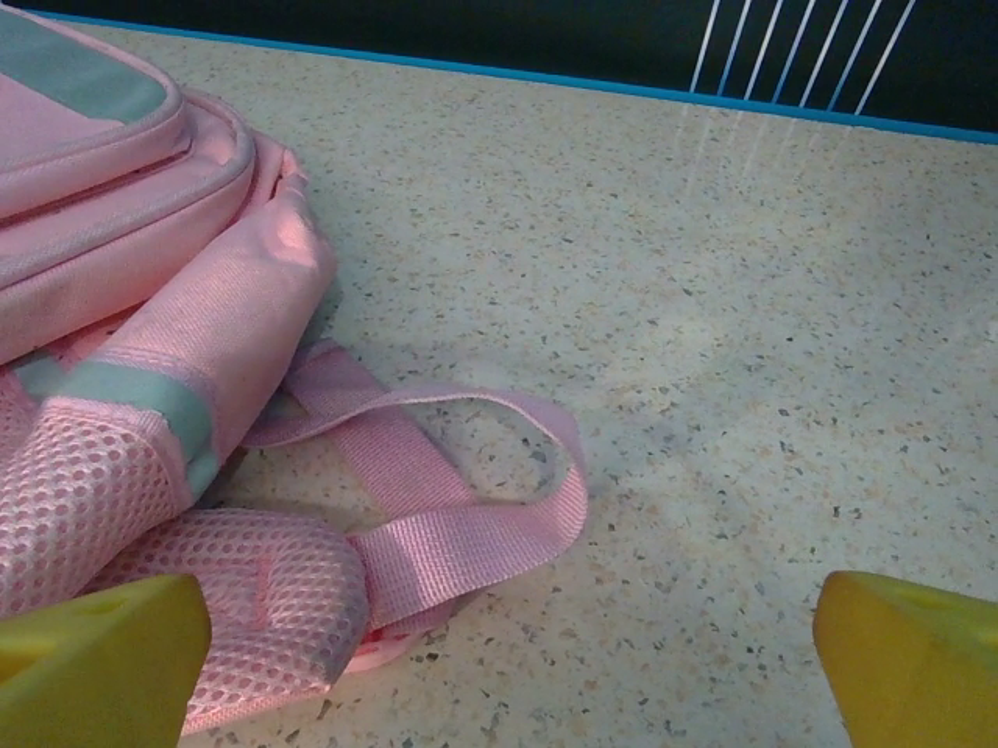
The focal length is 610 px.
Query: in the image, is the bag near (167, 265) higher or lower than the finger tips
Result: higher
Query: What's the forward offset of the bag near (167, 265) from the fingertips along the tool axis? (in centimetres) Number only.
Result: 9.6
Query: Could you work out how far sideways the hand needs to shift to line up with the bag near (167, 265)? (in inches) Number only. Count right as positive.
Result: -3.7
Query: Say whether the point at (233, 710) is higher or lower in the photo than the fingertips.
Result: lower
